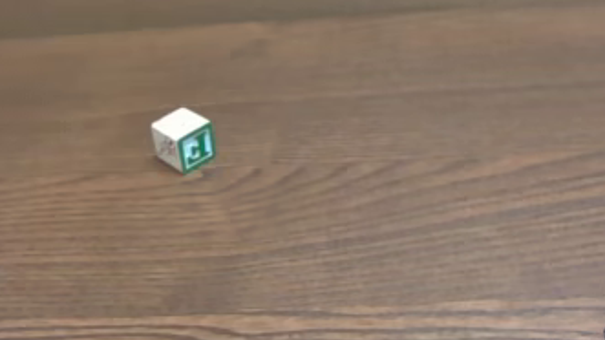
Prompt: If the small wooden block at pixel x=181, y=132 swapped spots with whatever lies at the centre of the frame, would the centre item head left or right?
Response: Left.

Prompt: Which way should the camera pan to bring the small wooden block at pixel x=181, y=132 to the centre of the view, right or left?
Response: Left.

